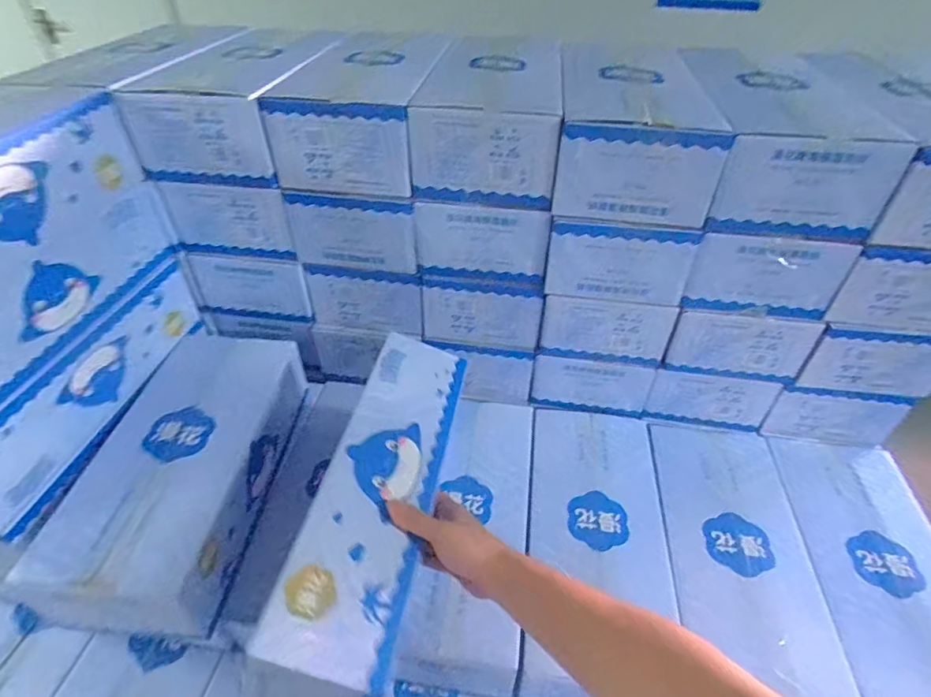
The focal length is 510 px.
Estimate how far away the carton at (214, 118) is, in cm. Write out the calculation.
Edges: (147, 172), (338, 37)
Actual size ~ 36.7 cm
Size in the image = sqrt((338 - 147)**2 + (172 - 37)**2) = 234 px
Depth = focal length * actual size / size in the image = 510 * 36.7 / 234 = 80.0 cm
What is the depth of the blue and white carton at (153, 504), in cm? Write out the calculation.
Edges: (226, 337), (96, 629)
Actual size ~ 43.7 cm
Size in the image = sqrt((226 - 96)**2 + (629 - 337)**2) = 320 px
Depth = focal length * actual size / size in the image = 510 * 43.7 / 320 = 69.6 cm
